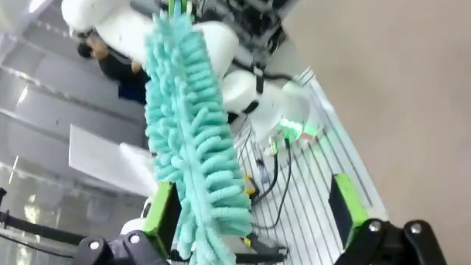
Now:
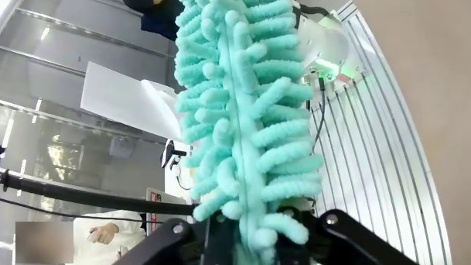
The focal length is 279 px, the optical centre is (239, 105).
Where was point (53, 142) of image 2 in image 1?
[30, 202]
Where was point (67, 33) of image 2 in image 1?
[46, 96]
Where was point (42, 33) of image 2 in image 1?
[22, 94]
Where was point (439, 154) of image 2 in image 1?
[391, 190]
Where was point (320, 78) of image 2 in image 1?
[286, 138]
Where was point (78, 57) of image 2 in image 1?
[56, 120]
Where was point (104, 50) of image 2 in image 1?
[81, 115]
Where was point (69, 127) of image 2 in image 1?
[46, 188]
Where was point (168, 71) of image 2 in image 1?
[144, 137]
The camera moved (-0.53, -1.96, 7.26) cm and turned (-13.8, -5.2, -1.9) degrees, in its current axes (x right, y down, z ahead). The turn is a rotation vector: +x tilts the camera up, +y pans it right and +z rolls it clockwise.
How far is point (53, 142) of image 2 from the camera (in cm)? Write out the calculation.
In image 1: (30, 202)
Lens distortion: too large to triangulate
Estimated depth ≈ 218.8 cm
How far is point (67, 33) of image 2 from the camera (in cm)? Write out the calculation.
In image 1: (46, 96)
Lens distortion: too large to triangulate
Estimated depth ≈ 261.1 cm
